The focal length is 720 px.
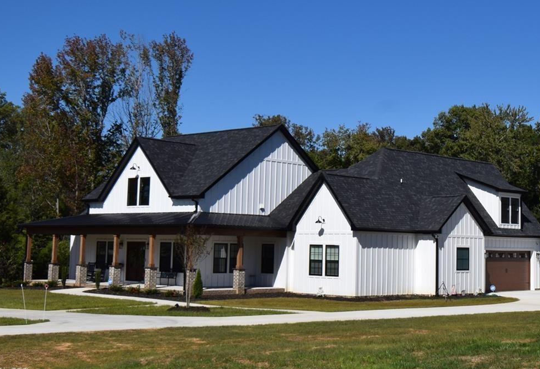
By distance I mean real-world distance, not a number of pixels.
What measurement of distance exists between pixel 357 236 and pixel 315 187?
3501 mm

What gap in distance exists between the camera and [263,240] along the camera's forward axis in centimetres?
3941

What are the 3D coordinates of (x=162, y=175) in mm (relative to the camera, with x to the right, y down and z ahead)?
(-5792, -505, 38921)

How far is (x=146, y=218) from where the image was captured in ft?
123

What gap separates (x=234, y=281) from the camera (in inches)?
1382

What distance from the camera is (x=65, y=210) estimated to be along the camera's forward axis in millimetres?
61740

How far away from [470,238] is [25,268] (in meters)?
24.6

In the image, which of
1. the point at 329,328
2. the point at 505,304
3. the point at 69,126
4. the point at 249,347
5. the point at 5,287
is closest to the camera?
the point at 249,347

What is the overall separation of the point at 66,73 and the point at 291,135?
2699cm

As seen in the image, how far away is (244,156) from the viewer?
126ft

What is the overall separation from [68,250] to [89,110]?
17.5 m

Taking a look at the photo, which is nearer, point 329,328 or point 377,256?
point 329,328

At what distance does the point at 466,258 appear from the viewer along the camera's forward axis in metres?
37.7

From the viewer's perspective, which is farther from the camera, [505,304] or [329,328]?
[505,304]

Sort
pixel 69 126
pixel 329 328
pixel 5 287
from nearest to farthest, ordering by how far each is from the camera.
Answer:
pixel 329 328 → pixel 5 287 → pixel 69 126

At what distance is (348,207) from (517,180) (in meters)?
32.7

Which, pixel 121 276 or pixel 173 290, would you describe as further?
pixel 121 276

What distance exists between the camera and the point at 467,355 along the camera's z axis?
14130 mm

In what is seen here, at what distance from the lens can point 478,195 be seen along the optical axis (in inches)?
1703

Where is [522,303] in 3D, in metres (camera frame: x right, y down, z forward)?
(11.50, 5.42, 33.01)

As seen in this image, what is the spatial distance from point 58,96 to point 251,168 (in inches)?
1073

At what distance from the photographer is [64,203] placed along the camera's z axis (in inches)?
2416

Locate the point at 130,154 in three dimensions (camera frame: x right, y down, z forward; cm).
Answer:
(-793, -172, 4108)
